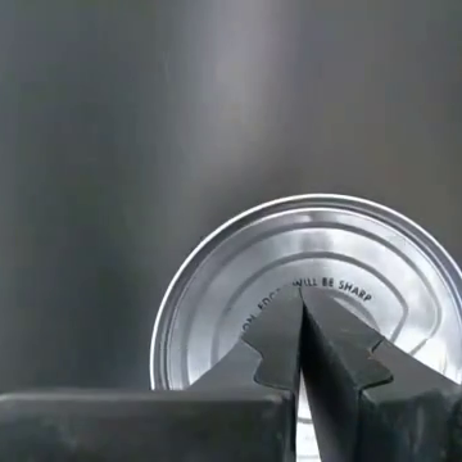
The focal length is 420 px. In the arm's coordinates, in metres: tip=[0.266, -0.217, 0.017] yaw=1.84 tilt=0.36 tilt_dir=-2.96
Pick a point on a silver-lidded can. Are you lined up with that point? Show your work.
Silver-lidded can: pixel (285, 235)
Where the gripper would land: (293, 295)
Gap right in the image ≈ -0.002 m
Gap up in the image ≈ 0.019 m
Image right, in the arm's axes = (cos(yaw), sin(yaw)) = (cos(1.84), sin(1.84)) = (-0.266, 0.964)
Image up, in the arm's axes = (-sin(yaw), cos(yaw)) = (-0.964, -0.266)
Move = gap right × image right + gap up × image up = -0.002 × (-0.266, 0.964) + 0.019 × (-0.964, -0.266) = (-0.018, -0.007) m
New position = tip + move = (0.266, -0.217) + (-0.018, -0.007) = (0.248, -0.224) m
Distance to move = √((-0.018)² + (-0.007)²) = 0.019 m
Lined up (within 0.02 m)? 0.019 < 0.02, so yes
